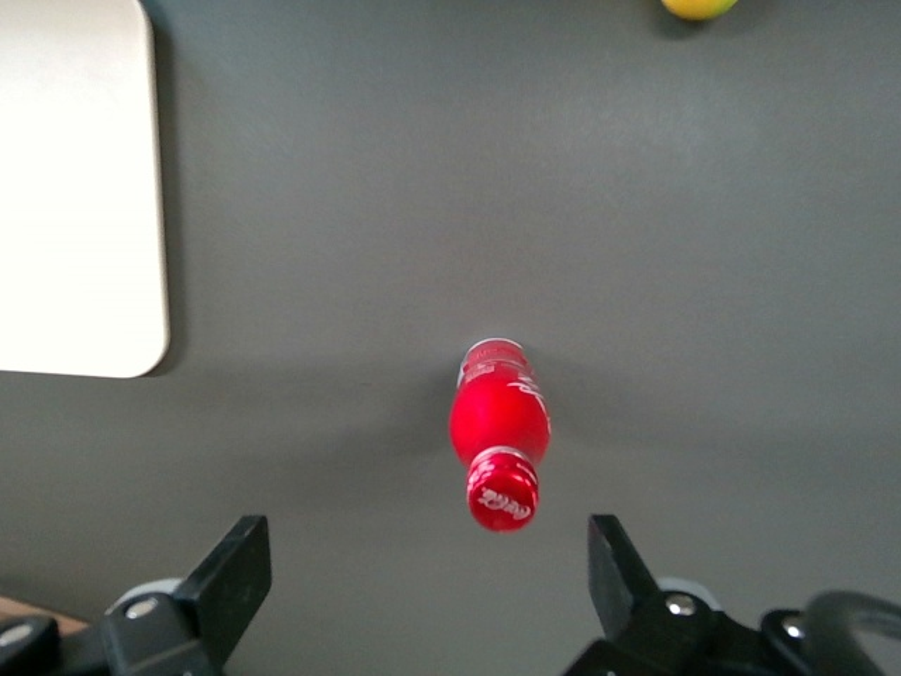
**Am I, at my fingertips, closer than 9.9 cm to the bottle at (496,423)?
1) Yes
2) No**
1) Yes

